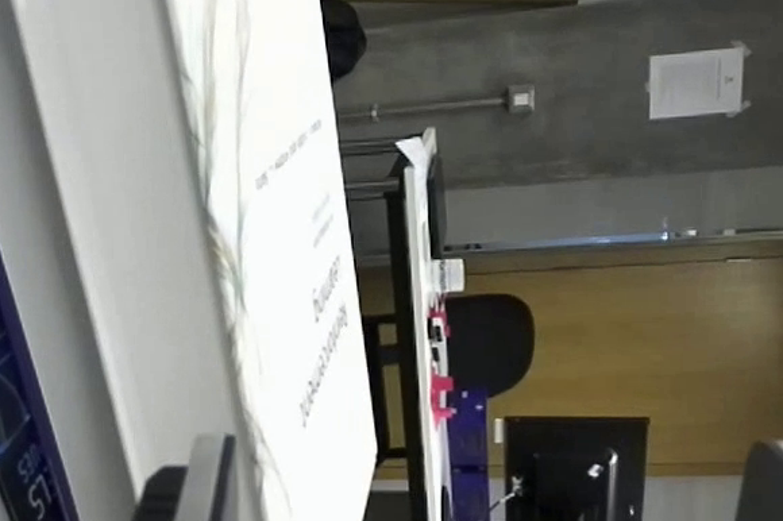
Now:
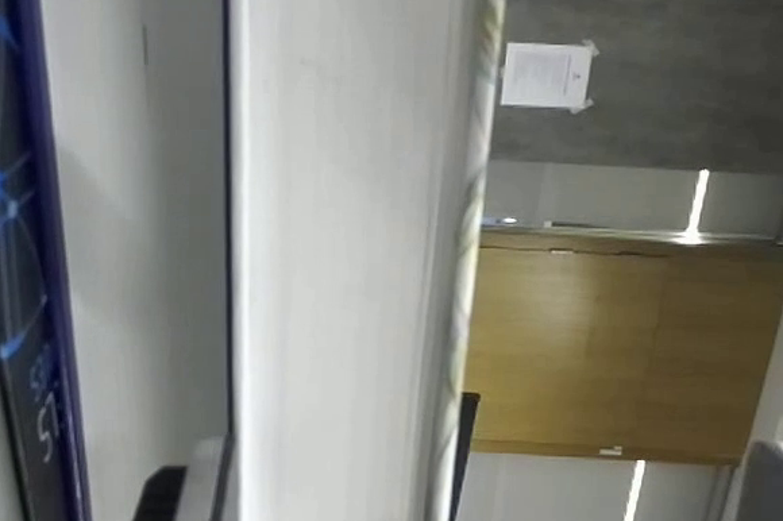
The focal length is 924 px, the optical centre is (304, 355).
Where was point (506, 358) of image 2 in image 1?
[689, 376]
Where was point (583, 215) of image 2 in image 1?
[770, 217]
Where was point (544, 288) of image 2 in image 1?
[724, 299]
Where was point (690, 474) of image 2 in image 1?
out of view
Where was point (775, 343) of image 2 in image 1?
out of view
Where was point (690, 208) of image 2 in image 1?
out of view
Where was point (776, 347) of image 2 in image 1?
out of view
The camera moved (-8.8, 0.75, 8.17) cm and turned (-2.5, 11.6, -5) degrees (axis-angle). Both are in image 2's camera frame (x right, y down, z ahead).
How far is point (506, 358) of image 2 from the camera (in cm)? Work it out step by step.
In image 1: (689, 376)
Lens distortion: small
Corrected for the turn = (689, 376) rotated by (2.5, -11.6, 5) degrees = (483, 359)
Parallax in x = 483 − 506 = -23 px
Pixels from centre = 483 − 304 = 179 px
Depth = (focal length × move right − pixels from centre × move ahead) ÷ parallax = (924 × (-8.8) − 179 × 8.17) ÷ (-23) = (-8131.2 − 1462.43) ÷ (-23) = -9593.63 ÷ (-23) = 417.1 cm
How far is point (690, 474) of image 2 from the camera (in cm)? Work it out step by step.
In image 1: out of view, so can't triangulate
Depth ≈ 454.6 cm
